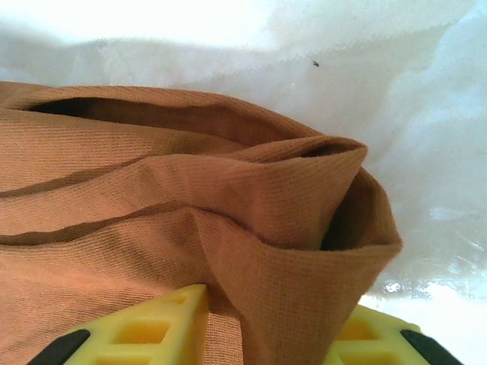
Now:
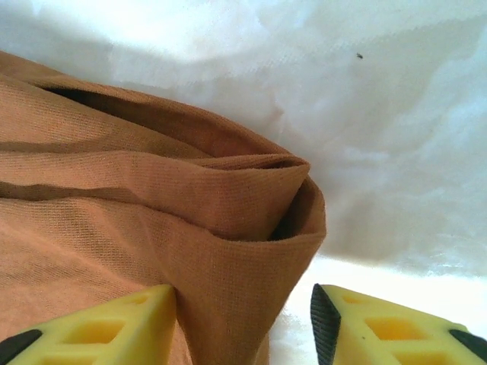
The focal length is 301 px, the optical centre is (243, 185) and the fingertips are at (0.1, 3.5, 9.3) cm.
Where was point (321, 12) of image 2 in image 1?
[280, 13]
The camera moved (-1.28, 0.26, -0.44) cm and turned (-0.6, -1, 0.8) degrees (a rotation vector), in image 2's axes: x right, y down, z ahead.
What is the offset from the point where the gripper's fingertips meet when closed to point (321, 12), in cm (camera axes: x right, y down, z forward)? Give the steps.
In image 1: (280, 13)
Lens distortion: small
Corrected for the turn = (280, 13) rotated by (0.6, 1, -0.8) degrees = (283, 8)
Shift in x = 283 - 321 = -38 px
Pixels from centre = 283 - 243 = 40 px
Depth = (focal length * move right - pixels from centre * move ahead) / shift = (301 * (-1.28) - 40 * (-0.44)) / (-38) = (-385.28 - (-17.6)) / (-38) = -367.68 / (-38) = 9.7 cm
Right of the camera = (x - centre x) * depth / focal length = (321 - 243) * 9.7 / 301 = 2.5 cm
Down from the camera = (y - centre y) * depth / focal length = (12 - 185) * 9.7 / 301 = -5.6 cm
Offset = (right, down, depth) - fingertips = (2.5, -5.6, 9.7) - (0.1, 3.5, 9.3) = (2.4, -9.1, 0.4) cm
If I closed now, would that point be between the fingertips? no
